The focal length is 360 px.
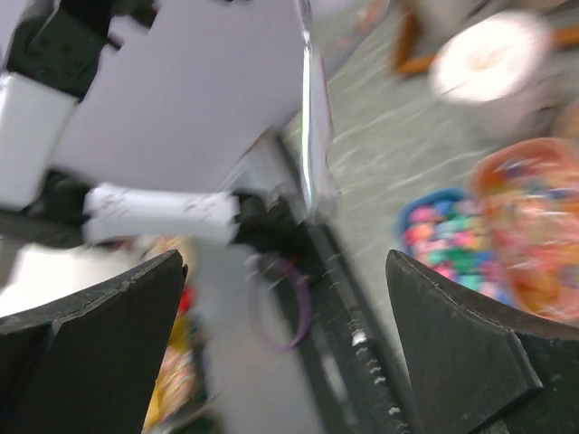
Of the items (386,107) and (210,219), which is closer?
(210,219)

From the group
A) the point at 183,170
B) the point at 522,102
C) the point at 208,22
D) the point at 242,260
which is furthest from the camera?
the point at 183,170

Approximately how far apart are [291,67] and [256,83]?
78 millimetres

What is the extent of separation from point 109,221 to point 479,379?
18.71 inches

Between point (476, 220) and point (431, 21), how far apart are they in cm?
31.8

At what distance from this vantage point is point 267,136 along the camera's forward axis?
81.5 cm

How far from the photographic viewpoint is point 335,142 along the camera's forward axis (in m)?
0.659

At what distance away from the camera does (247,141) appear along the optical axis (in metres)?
0.821

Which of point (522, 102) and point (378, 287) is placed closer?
point (522, 102)

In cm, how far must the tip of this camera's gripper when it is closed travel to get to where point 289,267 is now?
48.4

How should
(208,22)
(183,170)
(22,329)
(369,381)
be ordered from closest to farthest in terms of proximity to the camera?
(22,329)
(369,381)
(208,22)
(183,170)

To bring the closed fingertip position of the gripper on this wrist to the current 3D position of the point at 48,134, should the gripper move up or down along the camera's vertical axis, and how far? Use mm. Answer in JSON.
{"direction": "up", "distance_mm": 94}

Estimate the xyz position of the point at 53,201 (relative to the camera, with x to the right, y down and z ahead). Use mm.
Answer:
(-296, -17, 430)

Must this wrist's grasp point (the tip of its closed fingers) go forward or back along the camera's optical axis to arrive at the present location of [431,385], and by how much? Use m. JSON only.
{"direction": "back", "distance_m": 0.047}

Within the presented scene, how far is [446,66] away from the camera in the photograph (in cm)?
41.0

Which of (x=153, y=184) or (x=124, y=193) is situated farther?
(x=153, y=184)

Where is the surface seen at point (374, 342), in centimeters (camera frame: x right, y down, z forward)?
(10.9, 17.7, 49.3)

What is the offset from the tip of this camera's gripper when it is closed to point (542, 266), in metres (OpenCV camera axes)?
(0.257, 0.034, 0.211)

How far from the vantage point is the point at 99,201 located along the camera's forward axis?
0.459 meters

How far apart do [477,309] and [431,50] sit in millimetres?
584

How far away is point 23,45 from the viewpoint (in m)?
0.265

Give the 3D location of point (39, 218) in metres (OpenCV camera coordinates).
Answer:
(-0.300, 0.004, 0.411)

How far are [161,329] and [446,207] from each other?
15.81 inches

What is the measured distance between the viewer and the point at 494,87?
35.9 cm

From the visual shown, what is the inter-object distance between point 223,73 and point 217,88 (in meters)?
0.032

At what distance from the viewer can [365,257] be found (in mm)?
540

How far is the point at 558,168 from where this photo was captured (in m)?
0.380
